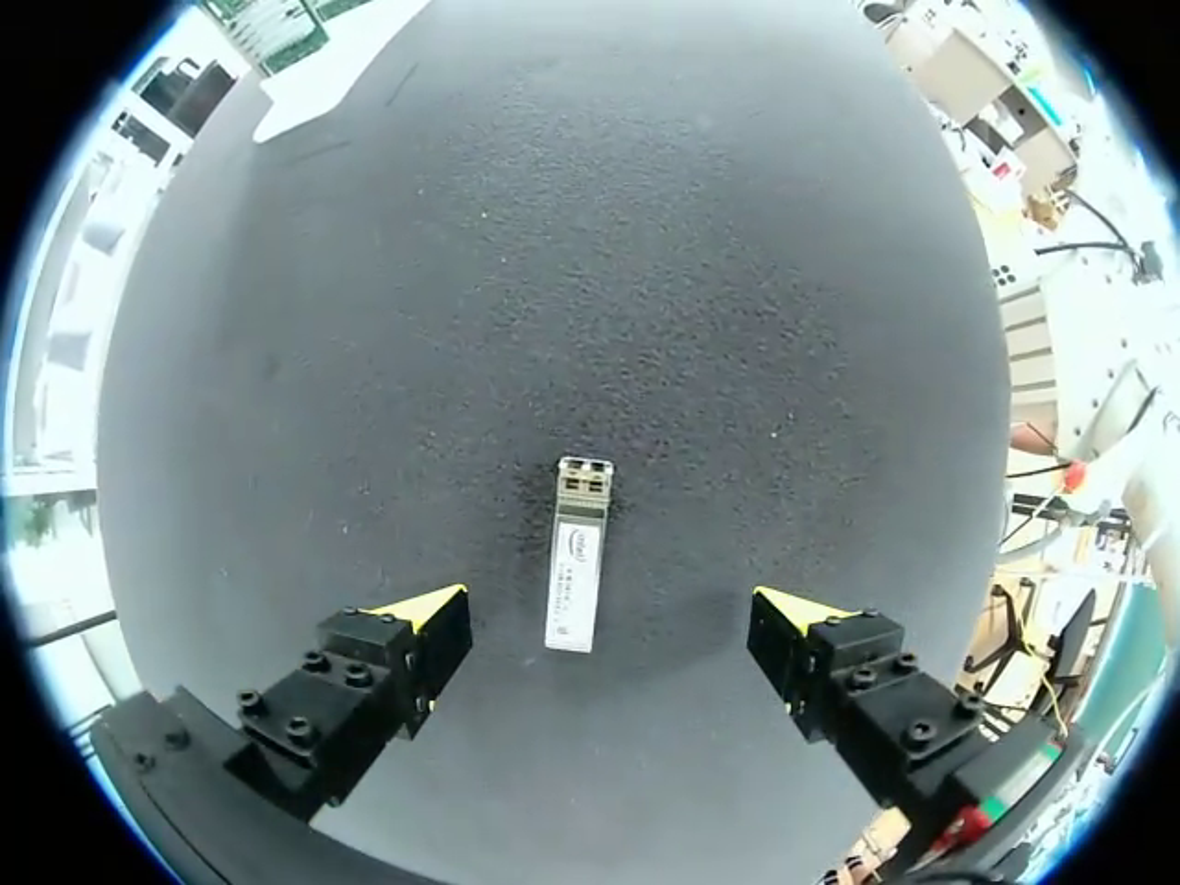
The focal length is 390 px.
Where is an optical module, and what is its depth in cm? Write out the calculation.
Position in the image: (581, 578)
Endpoints: (552, 552), (601, 556)
Span in pixels = sqrt((601 - 552)^2 + (556 - 552)^2) = 49 px
Actual span: about 1.3 cm
Distance = focal length * actual span / span in pixels = 390 * 1.3 / 49 = 10.3 cm
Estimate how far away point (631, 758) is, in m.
0.102
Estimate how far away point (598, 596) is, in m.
0.104
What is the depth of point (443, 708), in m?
0.100
